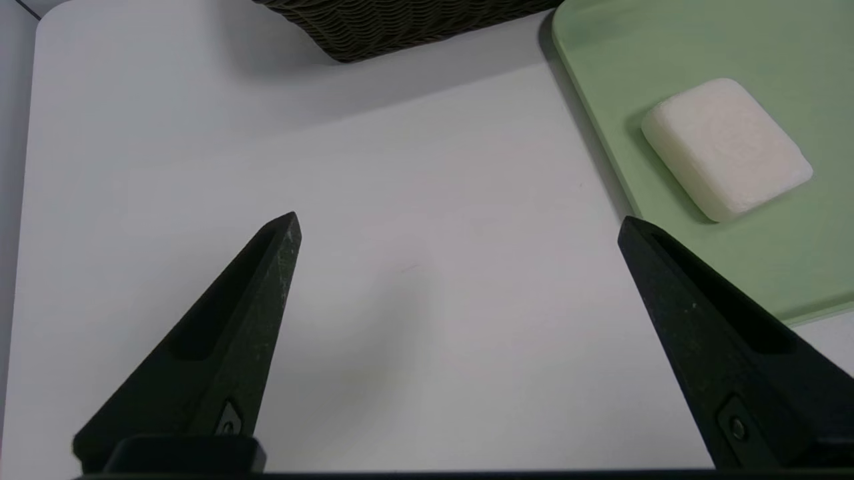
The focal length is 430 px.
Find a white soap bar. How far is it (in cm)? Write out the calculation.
Position in the image: (730, 155)
Endpoints: (683, 92), (766, 201)
Size in the image = sqrt((766 - 683)^2 + (201 - 92)^2) = 137 px
Physical size: about 8.3 cm
Distance from the camera = focal length * physical size / size in the image = 430 * 8.3 / 137 = 26.1 cm
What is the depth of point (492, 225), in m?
0.286
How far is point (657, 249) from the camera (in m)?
0.104
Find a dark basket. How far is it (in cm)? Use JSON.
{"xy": [360, 29], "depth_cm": 30.3}
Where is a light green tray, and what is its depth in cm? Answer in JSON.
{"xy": [642, 47], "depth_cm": 32.1}
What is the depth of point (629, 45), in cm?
32.2
